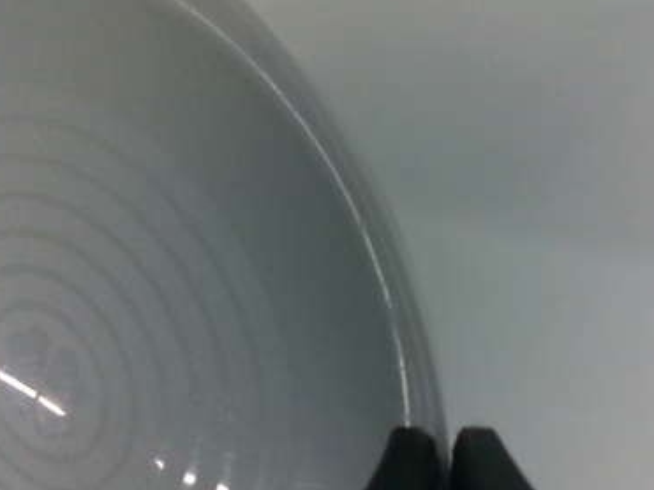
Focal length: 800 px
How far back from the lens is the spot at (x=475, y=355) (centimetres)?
27.3 centimetres
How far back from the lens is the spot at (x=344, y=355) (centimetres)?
14.8 centimetres
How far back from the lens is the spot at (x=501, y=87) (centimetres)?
26.2 centimetres
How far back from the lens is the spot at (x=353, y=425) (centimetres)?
14.6 centimetres
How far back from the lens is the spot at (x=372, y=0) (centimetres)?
28.0 centimetres
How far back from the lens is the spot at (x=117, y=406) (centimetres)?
15.7 centimetres
